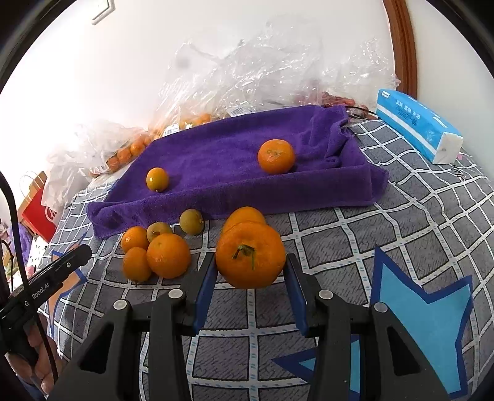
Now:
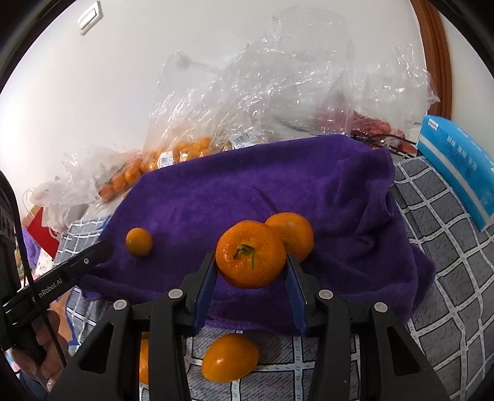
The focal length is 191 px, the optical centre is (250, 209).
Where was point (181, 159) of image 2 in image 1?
[186, 127]
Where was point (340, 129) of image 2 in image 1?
[313, 103]
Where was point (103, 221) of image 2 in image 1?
[112, 184]
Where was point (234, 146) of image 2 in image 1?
[231, 116]
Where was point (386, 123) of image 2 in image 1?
[351, 99]
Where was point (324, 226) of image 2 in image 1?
[302, 154]
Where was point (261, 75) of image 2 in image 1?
[255, 63]
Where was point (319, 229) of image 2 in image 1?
[298, 156]
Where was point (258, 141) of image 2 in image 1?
[251, 111]
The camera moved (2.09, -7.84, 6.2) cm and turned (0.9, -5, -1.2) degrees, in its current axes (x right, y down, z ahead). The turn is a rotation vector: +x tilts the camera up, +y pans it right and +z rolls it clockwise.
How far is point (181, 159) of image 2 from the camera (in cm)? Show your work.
In image 1: (186, 127)
Lens distortion: too large to triangulate
Estimated depth ~ 30.2 cm
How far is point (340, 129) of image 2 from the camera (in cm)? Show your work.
In image 1: (313, 103)
Lens distortion: too large to triangulate
Estimated depth ~ 22.4 cm
